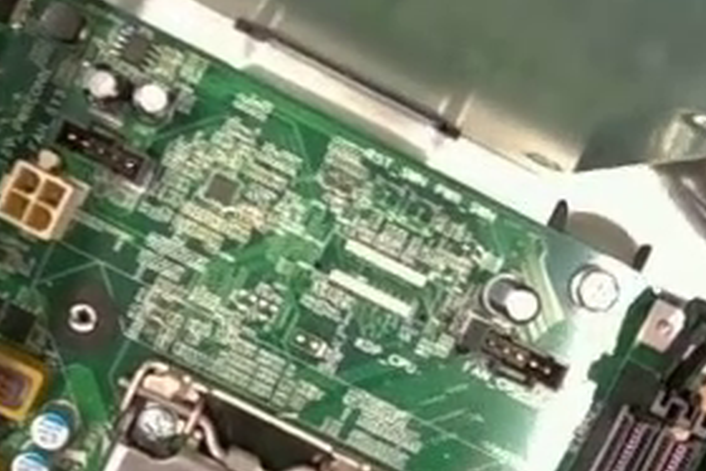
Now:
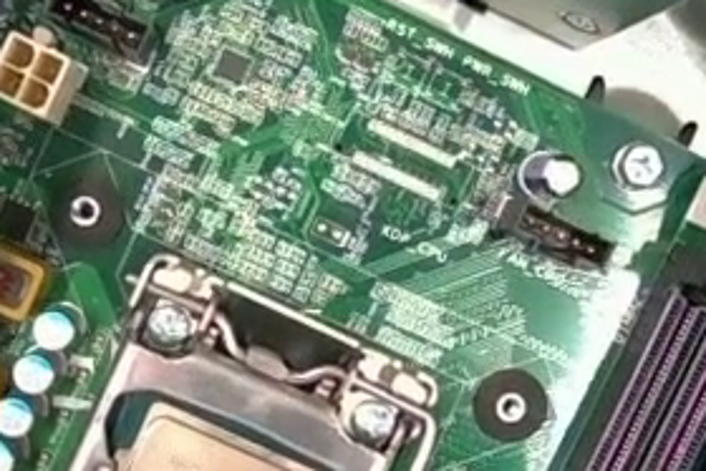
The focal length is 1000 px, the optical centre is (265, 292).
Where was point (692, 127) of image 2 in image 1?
[646, 249]
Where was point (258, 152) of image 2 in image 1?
[243, 268]
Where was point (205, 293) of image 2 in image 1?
[191, 397]
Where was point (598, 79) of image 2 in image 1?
[562, 203]
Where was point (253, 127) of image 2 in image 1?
[240, 244]
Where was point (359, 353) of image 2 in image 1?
[331, 456]
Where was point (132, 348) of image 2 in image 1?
[122, 448]
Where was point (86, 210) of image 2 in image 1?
[84, 317]
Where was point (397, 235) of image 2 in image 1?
[370, 347]
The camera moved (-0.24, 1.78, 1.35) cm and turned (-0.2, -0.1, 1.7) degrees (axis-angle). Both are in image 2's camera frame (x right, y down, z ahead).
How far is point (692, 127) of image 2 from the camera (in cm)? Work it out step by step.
Match in image 1: (646, 249)
Lens distortion: small
With the camera's turn undone = (646, 249) rotated by (0.2, 0.1, -1.7) degrees = (647, 234)
Disparity in y = 234 - 127 = 107 px
Pixels from centre = 234 - 292 = -58 px
Depth = (focal length · move down - pixels from centre · move ahead) / disparity = (1000 · 1.78 - (-58) · 1.35) / 107 = (1780 - (-78.3)) / 107 = 1858.3 / 107 = 17.4 cm
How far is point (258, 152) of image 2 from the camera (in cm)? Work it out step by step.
Match in image 1: (243, 268)
Lens distortion: small
With the camera's turn undone = (243, 268) rotated by (0.2, 0.1, -1.7) degrees = (244, 265)
Disparity in y = 265 - 152 = 113 px
Pixels from centre = 265 - 292 = -27 px
Depth = (focal length · move down - pixels from centre · move ahead) / disparity = (1000 · 1.78 - (-27) · 1.35) / 113 = (1780 - (-36.45)) / 113 = 1816.45 / 113 = 16.1 cm
